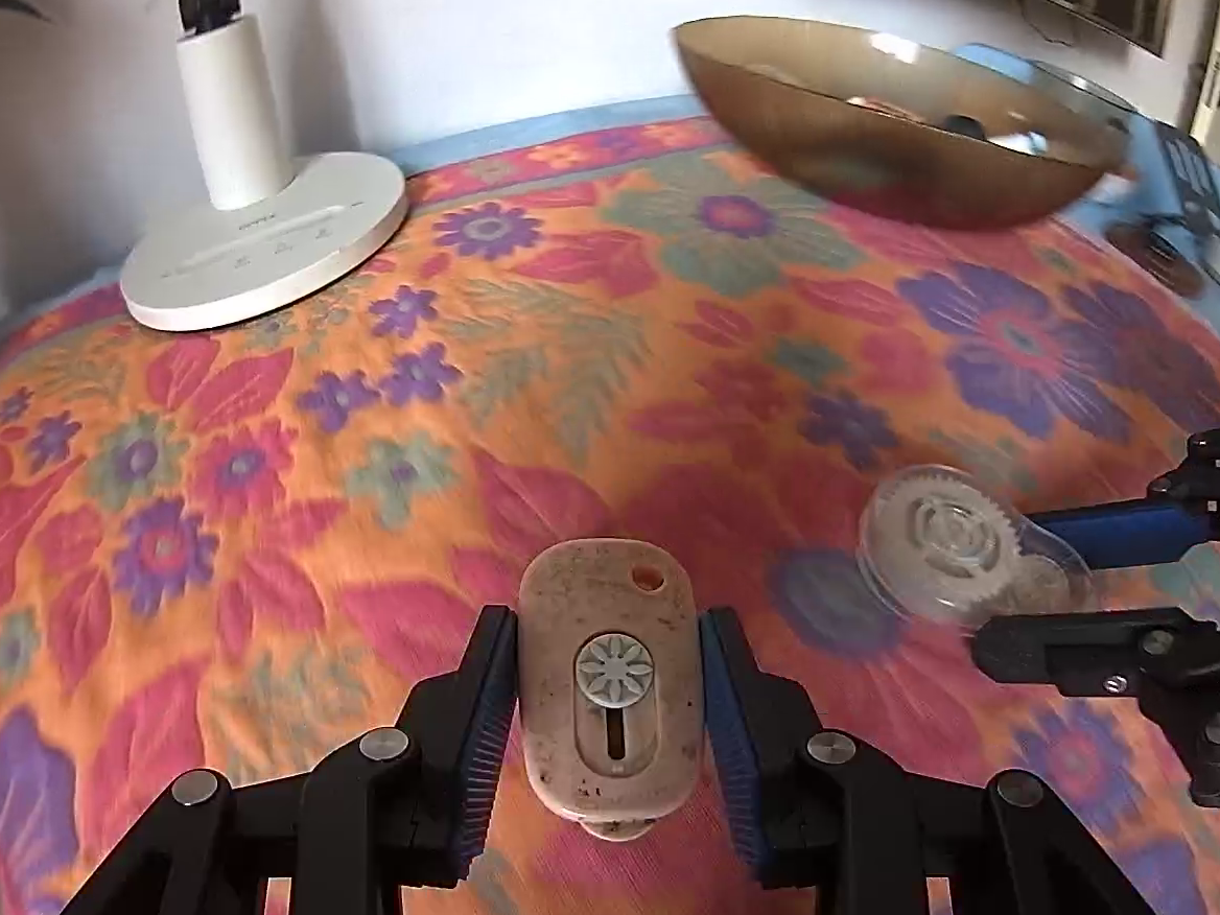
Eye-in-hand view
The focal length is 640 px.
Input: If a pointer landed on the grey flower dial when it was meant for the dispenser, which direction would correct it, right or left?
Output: right
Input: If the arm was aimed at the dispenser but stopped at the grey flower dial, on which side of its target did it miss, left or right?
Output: left
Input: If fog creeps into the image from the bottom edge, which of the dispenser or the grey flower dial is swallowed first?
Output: the grey flower dial
